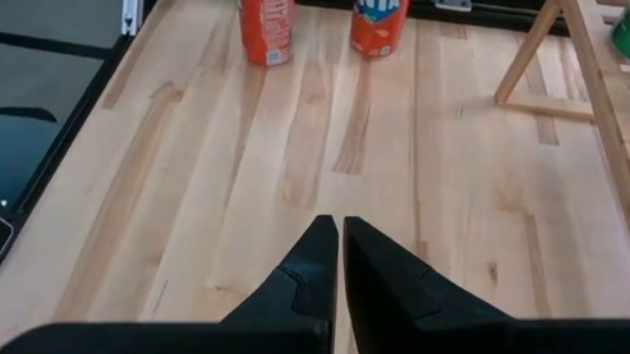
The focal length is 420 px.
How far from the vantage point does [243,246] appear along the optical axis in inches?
15.41

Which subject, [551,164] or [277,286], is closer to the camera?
[277,286]

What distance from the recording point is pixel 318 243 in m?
0.09

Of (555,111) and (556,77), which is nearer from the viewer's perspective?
(555,111)

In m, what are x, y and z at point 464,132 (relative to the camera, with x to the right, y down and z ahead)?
(0.171, -0.051, 0.478)

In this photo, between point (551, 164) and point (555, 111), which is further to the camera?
point (555, 111)

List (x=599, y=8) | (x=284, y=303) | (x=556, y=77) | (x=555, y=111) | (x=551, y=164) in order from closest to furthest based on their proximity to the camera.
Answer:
(x=284, y=303) < (x=599, y=8) < (x=551, y=164) < (x=555, y=111) < (x=556, y=77)

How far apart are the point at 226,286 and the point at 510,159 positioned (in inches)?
12.95

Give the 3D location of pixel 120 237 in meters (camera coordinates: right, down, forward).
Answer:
(-0.184, 0.057, 0.390)

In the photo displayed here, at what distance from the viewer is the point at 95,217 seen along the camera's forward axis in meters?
0.40

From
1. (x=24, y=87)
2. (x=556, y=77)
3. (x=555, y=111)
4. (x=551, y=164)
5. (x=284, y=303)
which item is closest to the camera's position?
(x=284, y=303)

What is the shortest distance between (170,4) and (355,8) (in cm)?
27.6

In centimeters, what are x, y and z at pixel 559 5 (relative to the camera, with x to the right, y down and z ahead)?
(22.9, -16.0, 38.5)

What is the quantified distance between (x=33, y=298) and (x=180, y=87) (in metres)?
0.27

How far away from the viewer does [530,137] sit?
478 millimetres

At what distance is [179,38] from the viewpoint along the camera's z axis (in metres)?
0.55

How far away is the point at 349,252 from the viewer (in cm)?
9.3

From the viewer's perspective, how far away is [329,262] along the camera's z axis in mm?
78

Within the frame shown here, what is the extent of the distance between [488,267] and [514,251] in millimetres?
34

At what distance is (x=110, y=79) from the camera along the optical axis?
50.0 centimetres

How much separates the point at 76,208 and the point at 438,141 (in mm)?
387

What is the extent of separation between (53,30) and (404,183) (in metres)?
2.03

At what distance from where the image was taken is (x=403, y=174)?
1.455 ft
